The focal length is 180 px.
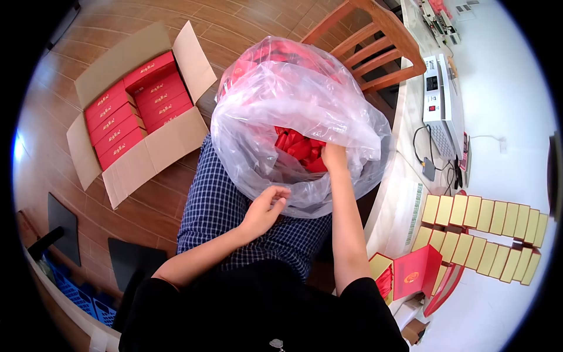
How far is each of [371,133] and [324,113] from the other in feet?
0.449

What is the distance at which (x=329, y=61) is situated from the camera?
45.7 centimetres

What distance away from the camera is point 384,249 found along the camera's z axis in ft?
1.559

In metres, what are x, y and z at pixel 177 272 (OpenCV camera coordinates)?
(-0.207, 0.179, 0.257)

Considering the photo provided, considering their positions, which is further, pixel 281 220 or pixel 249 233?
pixel 281 220

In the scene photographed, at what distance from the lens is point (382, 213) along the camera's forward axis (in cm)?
44.1

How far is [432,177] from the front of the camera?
0.613 m

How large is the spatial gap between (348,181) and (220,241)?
310mm

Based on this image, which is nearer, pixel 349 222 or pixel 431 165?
pixel 349 222

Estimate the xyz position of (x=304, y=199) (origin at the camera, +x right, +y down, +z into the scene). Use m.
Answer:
(0.045, 0.061, 0.493)

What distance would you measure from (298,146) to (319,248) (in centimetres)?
34.1

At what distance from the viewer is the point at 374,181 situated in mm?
483

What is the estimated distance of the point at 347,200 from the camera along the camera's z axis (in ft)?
1.285

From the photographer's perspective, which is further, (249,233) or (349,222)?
(349,222)

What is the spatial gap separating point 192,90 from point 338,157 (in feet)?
2.000

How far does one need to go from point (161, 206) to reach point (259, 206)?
784 mm

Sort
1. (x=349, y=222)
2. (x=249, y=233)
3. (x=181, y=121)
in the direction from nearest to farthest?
1. (x=249, y=233)
2. (x=349, y=222)
3. (x=181, y=121)

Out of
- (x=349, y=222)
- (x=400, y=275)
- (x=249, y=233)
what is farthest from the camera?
(x=400, y=275)

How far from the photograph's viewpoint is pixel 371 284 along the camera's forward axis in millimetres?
266

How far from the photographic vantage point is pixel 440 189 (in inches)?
28.82

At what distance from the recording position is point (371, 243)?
442 millimetres

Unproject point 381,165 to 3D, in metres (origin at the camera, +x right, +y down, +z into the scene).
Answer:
(0.282, -0.035, 0.490)

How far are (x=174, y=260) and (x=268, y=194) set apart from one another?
0.788 ft
